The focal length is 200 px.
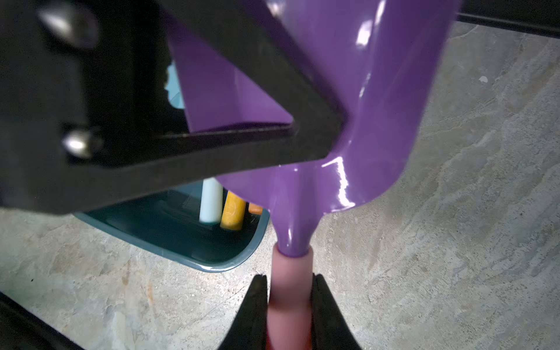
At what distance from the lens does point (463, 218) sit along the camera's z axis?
20.7 cm

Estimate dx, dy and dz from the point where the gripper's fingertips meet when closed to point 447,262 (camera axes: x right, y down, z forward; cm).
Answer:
(16.9, 3.5, 10.8)

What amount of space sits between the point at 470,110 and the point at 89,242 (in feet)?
1.709

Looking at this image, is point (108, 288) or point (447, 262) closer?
point (447, 262)

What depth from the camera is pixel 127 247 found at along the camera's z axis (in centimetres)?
27.2

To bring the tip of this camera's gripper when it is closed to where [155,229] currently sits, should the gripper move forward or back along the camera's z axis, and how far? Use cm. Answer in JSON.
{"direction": "forward", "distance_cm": 11.7}

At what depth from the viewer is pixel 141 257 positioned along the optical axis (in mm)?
266

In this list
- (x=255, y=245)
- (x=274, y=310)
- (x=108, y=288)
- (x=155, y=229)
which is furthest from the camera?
(x=108, y=288)

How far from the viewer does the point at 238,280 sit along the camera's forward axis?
0.238 m

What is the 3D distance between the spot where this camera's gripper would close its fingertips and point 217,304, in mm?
191

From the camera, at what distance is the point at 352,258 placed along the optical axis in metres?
0.219

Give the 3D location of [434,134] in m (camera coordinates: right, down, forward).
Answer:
(0.172, -0.042, 0.224)

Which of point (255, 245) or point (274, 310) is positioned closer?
point (274, 310)

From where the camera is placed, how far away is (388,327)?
204mm

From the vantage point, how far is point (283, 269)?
0.076 metres

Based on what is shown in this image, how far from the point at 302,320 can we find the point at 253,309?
0.061ft

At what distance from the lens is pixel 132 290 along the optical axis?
0.261m

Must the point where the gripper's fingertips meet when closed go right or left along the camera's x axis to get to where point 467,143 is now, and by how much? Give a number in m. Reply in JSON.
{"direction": "right", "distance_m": 0.203}

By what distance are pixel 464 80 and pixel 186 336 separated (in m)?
0.437

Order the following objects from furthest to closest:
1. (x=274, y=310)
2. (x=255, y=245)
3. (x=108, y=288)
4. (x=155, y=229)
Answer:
(x=108, y=288)
(x=155, y=229)
(x=255, y=245)
(x=274, y=310)

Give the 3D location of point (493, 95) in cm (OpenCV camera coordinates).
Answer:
(23.6, -8.2, 22.0)

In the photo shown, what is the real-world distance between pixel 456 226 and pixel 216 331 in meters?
0.290

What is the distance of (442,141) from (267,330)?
0.253 meters

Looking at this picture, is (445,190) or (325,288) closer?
(325,288)

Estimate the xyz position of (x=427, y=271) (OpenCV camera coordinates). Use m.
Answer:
(0.150, 0.095, 0.205)

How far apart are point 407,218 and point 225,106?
228 mm

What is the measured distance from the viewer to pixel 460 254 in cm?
20.2
